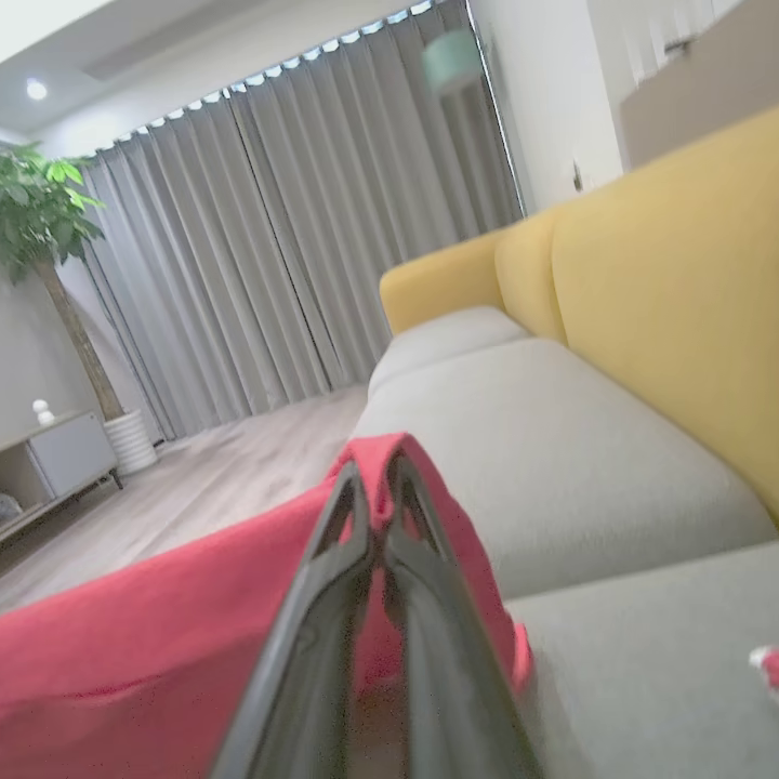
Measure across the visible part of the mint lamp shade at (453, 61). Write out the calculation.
True size: about 28.9 cm
Edges: (424, 71), (479, 53)
Size in pixels = sqrt((479 - 424)^2 + (71 - 53)^2) = 58 px
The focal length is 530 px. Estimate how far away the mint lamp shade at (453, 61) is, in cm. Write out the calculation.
Depth = focal length * true size / size in pixels = 530 * 28.9 / 58 = 264.1 cm
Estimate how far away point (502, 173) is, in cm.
329.0
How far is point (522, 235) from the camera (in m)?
1.84
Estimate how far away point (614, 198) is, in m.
0.92
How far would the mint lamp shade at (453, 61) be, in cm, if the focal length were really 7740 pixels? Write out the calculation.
Depth = focal length * true size / size in pixels = 7740 * 28.9 / 58 = 3856.7 cm
